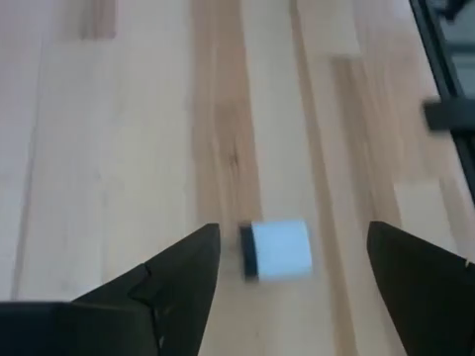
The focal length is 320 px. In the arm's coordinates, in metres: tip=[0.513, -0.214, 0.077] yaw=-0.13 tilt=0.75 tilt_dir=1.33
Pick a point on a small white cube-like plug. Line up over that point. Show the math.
Small white cube-like plug: at (277, 247)
Going straight down, the gripper lands at: (279, 261)
Gap right in the image ≈ -0.001 m
Gap up in the image ≈ 0.007 m
Image right, in the arm's axes = (cos(yaw), sin(yaw)) = (cos(-0.13), sin(-0.13)) = (0.992, -0.130)
Image up, in the arm's axes = (-sin(yaw), cos(yaw)) = (0.130, 0.992)
Move = gap right × image right + gap up × image up = -0.001 × (0.992, -0.130) + 0.007 × (0.130, 0.992) = (0.000, 0.007) m
New position = tip + move = (0.513, -0.214) + (0.000, 0.007) = (0.513, -0.207) m
Length of the move = √(0.000² + 0.007²) = 0.007 m
Lined up before moving (within 0.02 m)? 0.007 < 0.02, so yes
